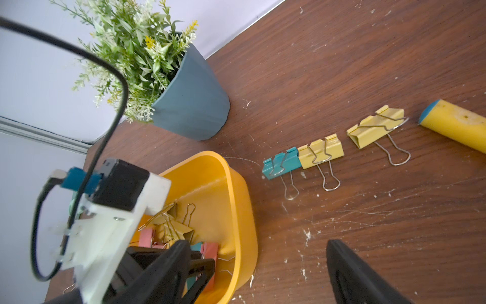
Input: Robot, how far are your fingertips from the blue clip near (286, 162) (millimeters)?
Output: 143 mm
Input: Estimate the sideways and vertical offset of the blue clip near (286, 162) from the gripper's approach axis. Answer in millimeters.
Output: right: 44 mm and down: 22 mm
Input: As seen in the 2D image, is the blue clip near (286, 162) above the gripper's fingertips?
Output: yes
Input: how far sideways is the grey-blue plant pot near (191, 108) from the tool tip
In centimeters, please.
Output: left: 8.9 cm
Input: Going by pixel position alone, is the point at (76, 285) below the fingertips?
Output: yes
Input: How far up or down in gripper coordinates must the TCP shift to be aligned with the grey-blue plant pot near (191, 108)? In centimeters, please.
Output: up: 3.2 cm
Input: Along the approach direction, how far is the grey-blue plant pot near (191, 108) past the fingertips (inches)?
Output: 7.3 in
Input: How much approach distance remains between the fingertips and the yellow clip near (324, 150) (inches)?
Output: 5.0 in
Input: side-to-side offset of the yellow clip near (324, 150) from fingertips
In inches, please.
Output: right: 3.5 in
